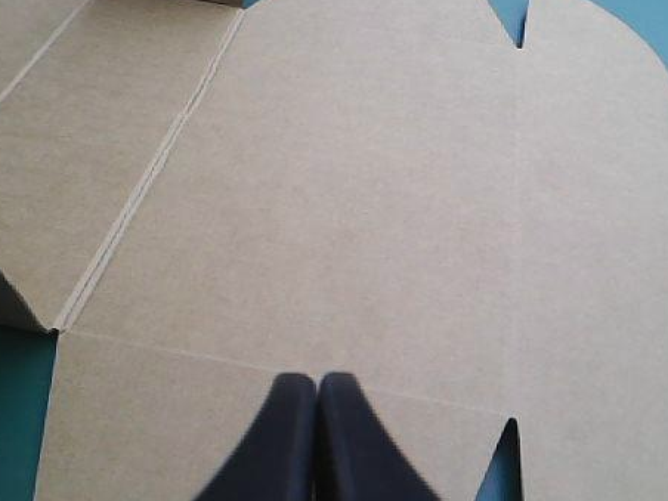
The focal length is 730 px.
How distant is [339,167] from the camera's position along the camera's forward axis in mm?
384

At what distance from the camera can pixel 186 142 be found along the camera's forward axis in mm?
383

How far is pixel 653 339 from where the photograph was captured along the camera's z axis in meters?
0.326

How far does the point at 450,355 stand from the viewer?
1.009 ft

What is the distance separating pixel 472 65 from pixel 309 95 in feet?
0.361

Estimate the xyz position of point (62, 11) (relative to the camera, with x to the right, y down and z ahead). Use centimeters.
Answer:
(-17.1, -15.1, 45.4)

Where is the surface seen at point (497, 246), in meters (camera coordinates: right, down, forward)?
(0.078, -0.002, 0.355)

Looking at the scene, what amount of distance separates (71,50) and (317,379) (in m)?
0.263

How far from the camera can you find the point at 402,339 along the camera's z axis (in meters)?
0.310

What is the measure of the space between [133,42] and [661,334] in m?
0.330

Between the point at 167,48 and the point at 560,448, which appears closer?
the point at 560,448

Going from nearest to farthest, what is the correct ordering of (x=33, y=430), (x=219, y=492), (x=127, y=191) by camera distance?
(x=219, y=492) < (x=33, y=430) < (x=127, y=191)

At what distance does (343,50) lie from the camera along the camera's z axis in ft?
1.506

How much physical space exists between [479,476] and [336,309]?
89 millimetres

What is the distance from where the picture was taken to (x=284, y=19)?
0.478m

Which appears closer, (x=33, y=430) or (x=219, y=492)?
(x=219, y=492)

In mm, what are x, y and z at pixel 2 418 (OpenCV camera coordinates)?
(-122, 62, 267)

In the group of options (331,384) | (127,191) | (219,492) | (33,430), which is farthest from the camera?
(127,191)

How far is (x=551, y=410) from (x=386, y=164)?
0.155m

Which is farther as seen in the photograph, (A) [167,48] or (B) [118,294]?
(A) [167,48]

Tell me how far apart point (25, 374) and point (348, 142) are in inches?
8.03

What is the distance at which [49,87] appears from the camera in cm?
40.1

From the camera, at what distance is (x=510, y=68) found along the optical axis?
462 mm
